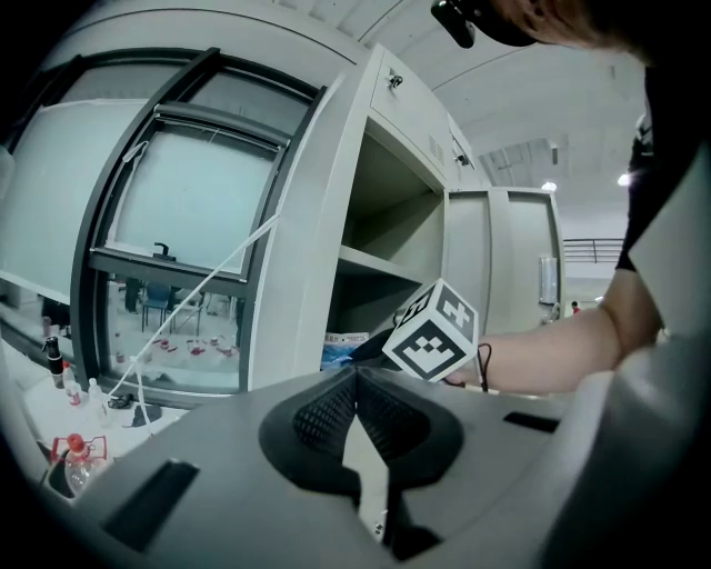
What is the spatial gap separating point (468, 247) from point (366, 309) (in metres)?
0.338

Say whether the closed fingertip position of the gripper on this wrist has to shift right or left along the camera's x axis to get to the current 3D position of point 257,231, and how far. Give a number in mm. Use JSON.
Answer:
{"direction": "left", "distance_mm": 322}

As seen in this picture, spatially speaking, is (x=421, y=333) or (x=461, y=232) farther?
(x=461, y=232)

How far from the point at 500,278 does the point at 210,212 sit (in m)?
1.095

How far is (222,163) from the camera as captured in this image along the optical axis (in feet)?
2.040

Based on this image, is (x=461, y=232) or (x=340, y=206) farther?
(x=461, y=232)

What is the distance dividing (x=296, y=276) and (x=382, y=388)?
6.00 inches

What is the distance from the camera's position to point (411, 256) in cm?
42.2

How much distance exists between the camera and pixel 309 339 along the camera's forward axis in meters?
0.161

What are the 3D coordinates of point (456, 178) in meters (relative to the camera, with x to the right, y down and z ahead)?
(0.283, -0.303, 0.388)

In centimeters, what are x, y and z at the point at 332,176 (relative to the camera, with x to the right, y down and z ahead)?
(-2.7, -12.3, 16.9)

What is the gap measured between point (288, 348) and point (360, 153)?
372mm

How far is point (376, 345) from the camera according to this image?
0.247 metres

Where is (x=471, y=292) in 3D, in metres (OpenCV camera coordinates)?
(0.230, 0.016, 0.296)

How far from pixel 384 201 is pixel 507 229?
1.136 feet

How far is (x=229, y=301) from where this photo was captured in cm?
76.5

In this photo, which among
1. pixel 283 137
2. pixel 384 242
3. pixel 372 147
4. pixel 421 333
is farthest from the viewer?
pixel 283 137

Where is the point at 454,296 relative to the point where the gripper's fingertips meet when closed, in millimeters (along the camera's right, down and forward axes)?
(98, -41, 56)

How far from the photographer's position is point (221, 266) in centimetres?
41.9

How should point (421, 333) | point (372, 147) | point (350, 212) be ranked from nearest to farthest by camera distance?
point (421, 333)
point (372, 147)
point (350, 212)

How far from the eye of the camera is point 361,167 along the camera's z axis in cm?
34.1

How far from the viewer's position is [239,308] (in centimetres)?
77.8

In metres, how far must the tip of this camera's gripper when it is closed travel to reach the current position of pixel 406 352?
0.059

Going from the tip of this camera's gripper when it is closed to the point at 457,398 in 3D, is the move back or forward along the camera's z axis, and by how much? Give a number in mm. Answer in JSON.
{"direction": "back", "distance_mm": 51}

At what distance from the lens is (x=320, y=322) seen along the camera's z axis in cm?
16.8

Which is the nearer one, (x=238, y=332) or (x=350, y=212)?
(x=350, y=212)

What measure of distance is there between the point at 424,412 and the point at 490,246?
35.8 cm
